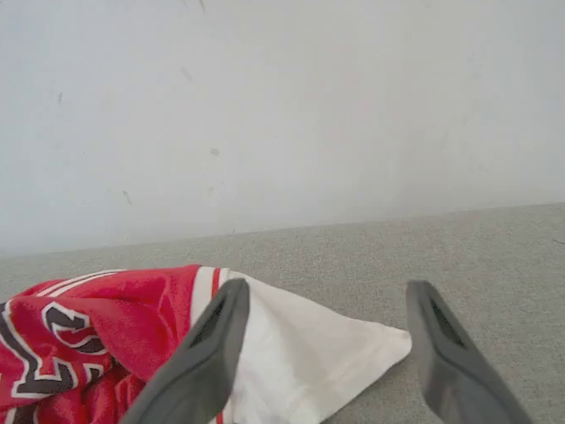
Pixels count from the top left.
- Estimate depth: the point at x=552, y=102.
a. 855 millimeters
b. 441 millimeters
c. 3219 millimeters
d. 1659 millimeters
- b
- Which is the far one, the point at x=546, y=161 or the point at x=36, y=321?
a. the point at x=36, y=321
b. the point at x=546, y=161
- b
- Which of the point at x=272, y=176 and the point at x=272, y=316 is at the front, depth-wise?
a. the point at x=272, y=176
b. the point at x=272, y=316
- b
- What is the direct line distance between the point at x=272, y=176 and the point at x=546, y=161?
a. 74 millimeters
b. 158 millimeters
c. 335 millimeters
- c
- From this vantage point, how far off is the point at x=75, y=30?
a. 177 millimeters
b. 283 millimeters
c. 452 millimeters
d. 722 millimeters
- c
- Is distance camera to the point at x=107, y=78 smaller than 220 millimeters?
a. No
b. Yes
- a
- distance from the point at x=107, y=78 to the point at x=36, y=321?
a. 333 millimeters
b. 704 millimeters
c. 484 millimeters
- a
